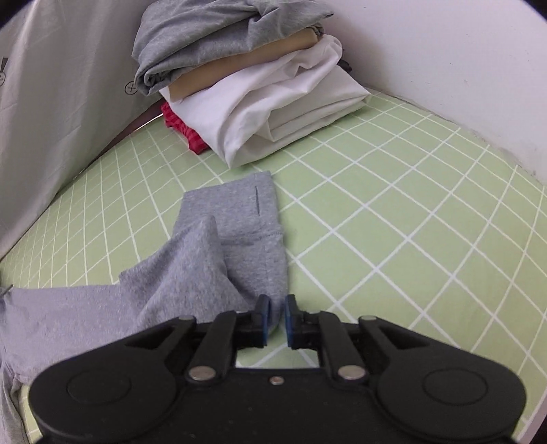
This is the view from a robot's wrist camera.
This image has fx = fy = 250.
depth of the mat seen at (410, 222) - 0.189 m
foreground pick, the spot at pixel (394, 145) vs the spot at pixel (390, 217) - the spot at pixel (390, 217)
the spot at pixel (472, 139) camera distance - 0.235 m
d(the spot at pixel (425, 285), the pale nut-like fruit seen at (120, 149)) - no pale nut-like fruit in view
